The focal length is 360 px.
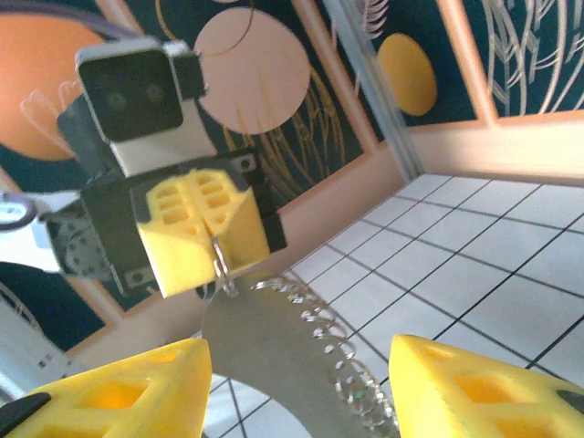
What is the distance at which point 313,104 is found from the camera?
0.821 m

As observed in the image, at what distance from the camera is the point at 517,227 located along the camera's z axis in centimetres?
53.6

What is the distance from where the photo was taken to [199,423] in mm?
85

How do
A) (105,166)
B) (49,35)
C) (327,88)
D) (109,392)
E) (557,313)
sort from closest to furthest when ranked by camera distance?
(109,392) < (105,166) < (557,313) < (49,35) < (327,88)

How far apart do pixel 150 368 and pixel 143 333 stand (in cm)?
79.7

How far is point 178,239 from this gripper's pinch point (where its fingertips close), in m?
0.070

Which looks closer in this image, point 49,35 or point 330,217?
point 49,35

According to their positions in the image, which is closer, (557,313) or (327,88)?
(557,313)

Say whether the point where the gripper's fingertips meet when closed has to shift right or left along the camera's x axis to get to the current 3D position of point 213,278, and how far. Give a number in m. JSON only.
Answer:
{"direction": "left", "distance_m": 0.032}

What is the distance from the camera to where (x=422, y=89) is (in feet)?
2.464

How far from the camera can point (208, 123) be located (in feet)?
2.477

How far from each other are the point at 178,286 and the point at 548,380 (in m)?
0.122

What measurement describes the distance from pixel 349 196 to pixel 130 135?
29.09 inches

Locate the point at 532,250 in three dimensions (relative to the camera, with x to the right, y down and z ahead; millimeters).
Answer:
(326, 37, 483)

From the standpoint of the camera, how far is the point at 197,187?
17.1 cm

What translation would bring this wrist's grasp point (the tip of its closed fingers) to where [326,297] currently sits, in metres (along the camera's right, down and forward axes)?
(0.059, 0.098, 0.543)

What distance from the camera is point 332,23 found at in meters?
0.800

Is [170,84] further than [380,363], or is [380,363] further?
[380,363]

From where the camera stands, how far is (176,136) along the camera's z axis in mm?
196

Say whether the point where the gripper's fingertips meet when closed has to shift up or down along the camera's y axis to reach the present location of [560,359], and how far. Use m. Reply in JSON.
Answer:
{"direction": "down", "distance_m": 0.098}

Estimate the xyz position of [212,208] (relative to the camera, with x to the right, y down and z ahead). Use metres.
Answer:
(-0.034, -0.006, 0.154)

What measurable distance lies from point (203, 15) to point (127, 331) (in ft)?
2.212

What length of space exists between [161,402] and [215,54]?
2.568 ft

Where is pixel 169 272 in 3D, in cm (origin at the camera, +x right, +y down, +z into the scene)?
(-4.9, 2.0, 14.4)

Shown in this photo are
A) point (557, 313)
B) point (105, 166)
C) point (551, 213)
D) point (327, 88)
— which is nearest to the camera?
point (105, 166)

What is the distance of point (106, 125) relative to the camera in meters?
0.176

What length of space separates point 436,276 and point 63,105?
717 millimetres
